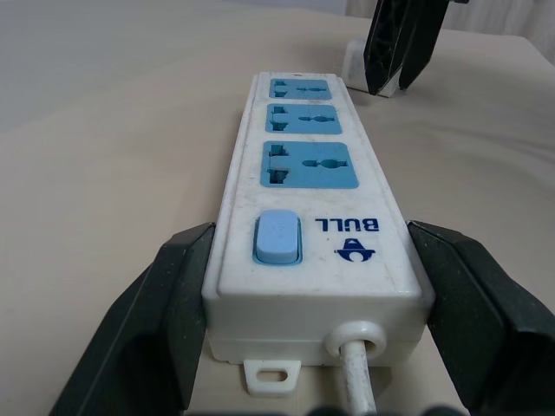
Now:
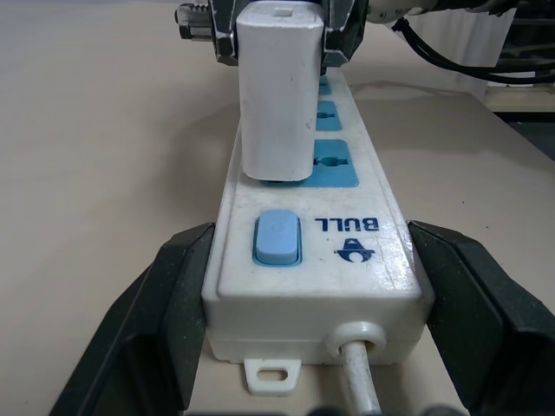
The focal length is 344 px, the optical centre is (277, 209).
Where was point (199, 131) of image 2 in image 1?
hidden
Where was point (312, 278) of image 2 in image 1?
moved
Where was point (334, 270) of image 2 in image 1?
moved
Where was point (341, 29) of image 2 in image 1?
out of view
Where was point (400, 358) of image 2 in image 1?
on the gripper
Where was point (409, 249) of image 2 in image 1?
moved
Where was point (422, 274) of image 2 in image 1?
on the gripper
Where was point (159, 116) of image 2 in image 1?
hidden
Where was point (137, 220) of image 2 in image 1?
hidden
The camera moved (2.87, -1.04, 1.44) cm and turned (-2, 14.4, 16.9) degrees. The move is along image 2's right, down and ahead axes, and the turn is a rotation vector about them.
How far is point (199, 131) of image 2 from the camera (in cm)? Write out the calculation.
In image 1: hidden, so can't triangulate
Depth by eye ~ 20.5 cm
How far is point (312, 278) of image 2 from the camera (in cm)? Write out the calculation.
In image 1: it moved, so can't triangulate
Depth by eye ~ 8.5 cm
